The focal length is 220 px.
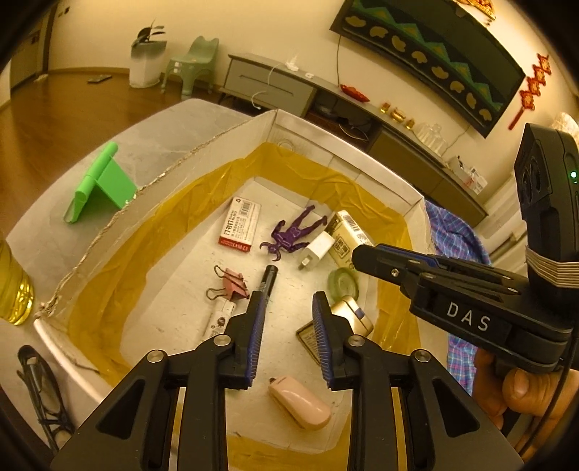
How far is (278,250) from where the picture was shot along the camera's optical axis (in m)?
0.267

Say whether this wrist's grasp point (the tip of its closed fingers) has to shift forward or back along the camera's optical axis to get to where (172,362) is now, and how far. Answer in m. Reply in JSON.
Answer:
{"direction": "back", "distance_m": 0.063}

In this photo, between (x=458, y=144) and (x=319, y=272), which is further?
(x=458, y=144)

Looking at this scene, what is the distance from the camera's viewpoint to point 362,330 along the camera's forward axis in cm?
18.9

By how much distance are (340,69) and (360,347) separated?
1791 millimetres

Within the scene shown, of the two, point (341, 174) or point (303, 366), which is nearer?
point (303, 366)

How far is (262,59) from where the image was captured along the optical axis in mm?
1204

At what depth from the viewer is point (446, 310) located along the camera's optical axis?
6.4cm

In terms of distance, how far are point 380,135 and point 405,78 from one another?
1.932 ft

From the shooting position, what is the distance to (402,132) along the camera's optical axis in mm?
1205

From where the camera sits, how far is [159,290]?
0.191m

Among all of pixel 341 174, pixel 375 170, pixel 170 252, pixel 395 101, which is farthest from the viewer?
pixel 395 101

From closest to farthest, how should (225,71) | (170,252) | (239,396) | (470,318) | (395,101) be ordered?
1. (470,318)
2. (239,396)
3. (170,252)
4. (395,101)
5. (225,71)

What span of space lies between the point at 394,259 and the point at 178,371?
0.125 metres

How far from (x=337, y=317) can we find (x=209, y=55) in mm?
2012

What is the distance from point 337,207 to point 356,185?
46 millimetres

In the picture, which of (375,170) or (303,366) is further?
(375,170)

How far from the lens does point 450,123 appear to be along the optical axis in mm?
1229

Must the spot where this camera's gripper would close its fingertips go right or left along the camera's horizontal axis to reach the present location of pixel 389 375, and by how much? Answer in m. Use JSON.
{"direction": "right", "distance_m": 0.038}

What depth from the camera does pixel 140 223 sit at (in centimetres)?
12.3

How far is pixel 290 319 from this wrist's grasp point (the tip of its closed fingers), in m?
0.104

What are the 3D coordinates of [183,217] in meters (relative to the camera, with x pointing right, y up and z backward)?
(-0.089, 0.020, -0.179)

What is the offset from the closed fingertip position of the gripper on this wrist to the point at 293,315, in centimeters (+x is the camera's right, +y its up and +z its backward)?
(0.8, -4.4, -9.7)

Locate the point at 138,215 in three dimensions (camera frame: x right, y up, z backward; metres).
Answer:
(-0.091, 0.015, -0.116)

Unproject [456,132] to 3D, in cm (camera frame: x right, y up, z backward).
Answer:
(138.4, 87.6, -125.2)

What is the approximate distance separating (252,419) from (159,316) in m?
0.128

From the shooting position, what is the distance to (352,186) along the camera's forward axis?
281 mm
